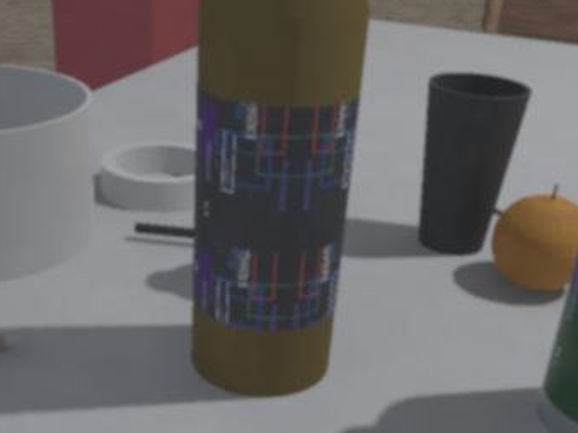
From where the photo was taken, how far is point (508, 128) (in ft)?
1.855

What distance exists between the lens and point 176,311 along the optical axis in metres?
0.501

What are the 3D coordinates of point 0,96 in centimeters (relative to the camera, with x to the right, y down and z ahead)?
(-21.3, -8.8, 63.1)

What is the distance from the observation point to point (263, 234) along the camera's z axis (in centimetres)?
38.9

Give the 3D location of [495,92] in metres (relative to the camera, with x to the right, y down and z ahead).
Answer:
(0.142, -0.084, 0.608)

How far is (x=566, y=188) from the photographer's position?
2.464 ft

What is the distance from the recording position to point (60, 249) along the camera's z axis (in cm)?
54.3

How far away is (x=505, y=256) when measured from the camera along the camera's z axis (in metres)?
0.546

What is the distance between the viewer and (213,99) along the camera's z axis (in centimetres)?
37.8

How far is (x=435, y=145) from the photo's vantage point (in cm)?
58.0

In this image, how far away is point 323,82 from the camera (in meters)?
0.368
